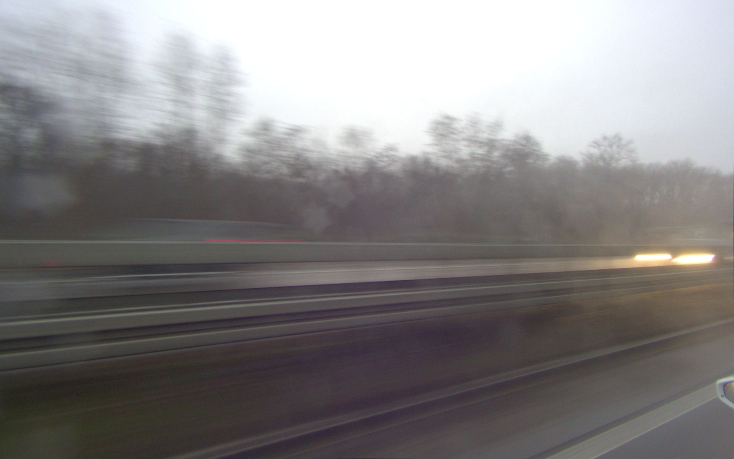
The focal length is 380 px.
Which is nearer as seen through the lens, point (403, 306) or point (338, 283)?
point (403, 306)

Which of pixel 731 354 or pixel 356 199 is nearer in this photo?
pixel 731 354

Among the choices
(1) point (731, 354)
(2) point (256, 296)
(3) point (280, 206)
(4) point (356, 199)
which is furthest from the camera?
(4) point (356, 199)

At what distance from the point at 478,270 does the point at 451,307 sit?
106 centimetres

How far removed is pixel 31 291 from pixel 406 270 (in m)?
3.38

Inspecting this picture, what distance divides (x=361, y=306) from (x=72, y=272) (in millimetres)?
2417

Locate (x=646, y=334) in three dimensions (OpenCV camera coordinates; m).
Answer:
(3.87, 1.37, 5.27)

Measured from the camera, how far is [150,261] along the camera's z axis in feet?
10.0

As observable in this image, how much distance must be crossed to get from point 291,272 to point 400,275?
138 centimetres

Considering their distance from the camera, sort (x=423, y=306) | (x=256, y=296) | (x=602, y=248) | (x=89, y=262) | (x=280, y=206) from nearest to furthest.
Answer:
(x=89, y=262) < (x=256, y=296) < (x=423, y=306) < (x=602, y=248) < (x=280, y=206)

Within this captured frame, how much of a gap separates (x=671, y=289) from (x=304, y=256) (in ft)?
29.3

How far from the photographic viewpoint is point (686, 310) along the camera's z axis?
6599 mm

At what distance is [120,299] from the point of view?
11.3 ft

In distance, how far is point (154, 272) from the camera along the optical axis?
121 inches

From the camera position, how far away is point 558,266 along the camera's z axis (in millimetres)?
5873

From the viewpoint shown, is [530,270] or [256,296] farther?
[530,270]

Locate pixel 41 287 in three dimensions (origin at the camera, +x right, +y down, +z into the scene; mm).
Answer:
(-2460, 399, 2818)

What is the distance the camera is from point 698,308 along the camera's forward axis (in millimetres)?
6798

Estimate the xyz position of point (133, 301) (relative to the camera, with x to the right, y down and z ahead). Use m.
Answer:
(-2.20, 0.62, 3.51)

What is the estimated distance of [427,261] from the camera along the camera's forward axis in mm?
4575

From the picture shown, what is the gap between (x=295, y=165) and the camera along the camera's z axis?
111ft

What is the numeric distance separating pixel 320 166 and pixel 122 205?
3741cm

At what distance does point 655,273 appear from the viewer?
7478 mm
